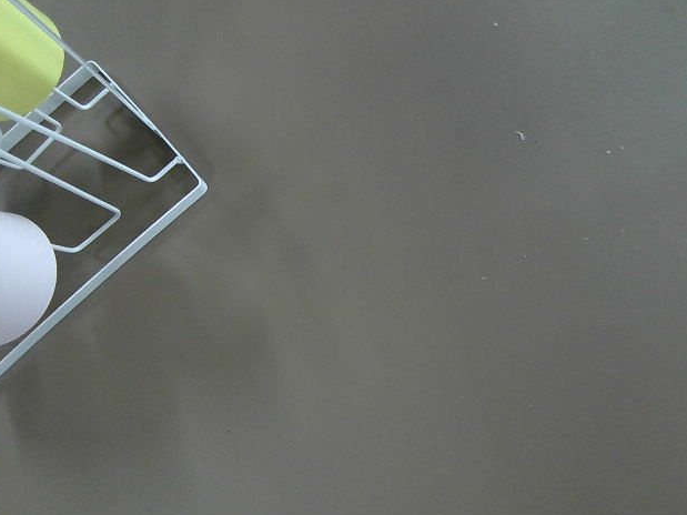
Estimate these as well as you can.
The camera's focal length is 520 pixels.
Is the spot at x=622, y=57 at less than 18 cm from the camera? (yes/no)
No.
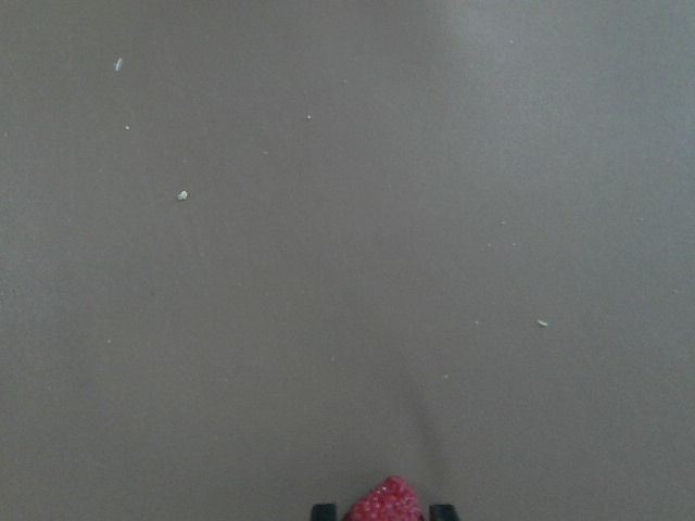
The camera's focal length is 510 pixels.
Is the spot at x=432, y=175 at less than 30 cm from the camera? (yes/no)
Yes.
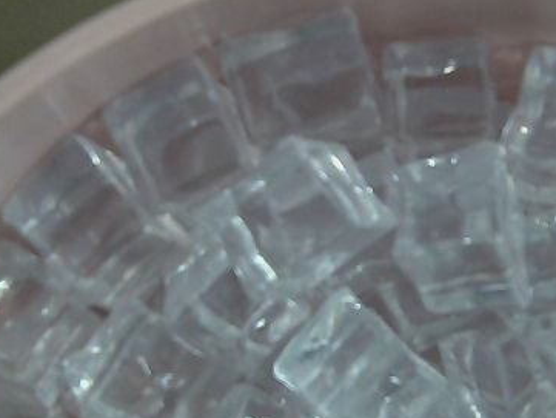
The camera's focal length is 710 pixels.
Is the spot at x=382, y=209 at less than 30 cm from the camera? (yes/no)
Yes.
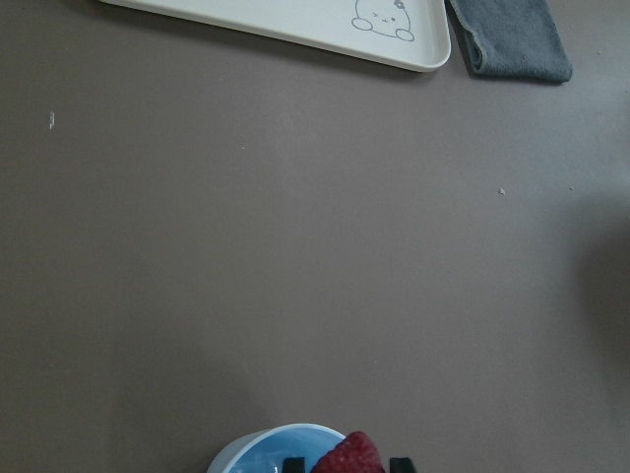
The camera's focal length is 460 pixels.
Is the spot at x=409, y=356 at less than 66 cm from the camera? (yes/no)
Yes.
